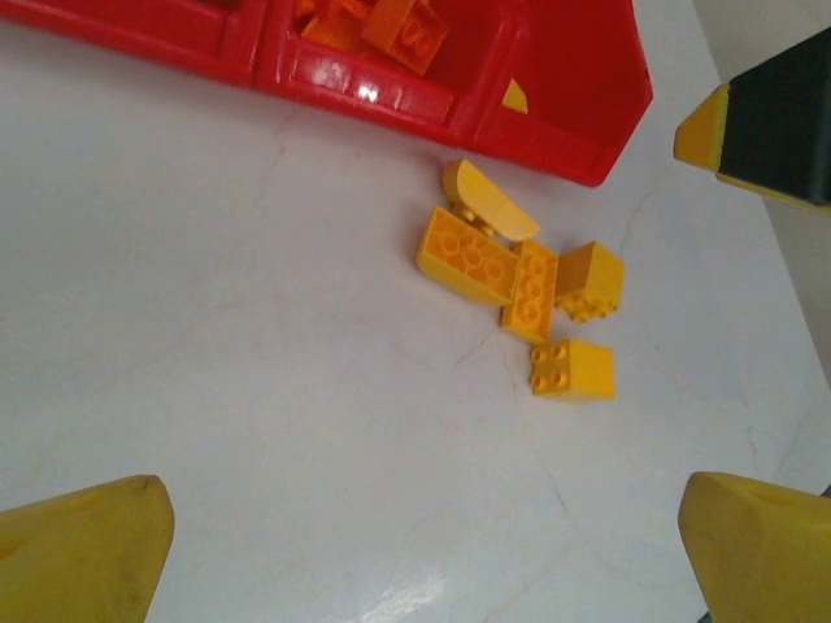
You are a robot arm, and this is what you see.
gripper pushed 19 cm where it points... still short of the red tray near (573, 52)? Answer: Yes
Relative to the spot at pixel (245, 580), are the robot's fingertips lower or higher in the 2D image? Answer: Higher
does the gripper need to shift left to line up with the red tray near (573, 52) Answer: No
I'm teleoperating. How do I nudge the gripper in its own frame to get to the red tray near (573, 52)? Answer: 11.2 cm right, then 8.2 cm up, then 35.1 cm forward
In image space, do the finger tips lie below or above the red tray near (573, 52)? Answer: Below
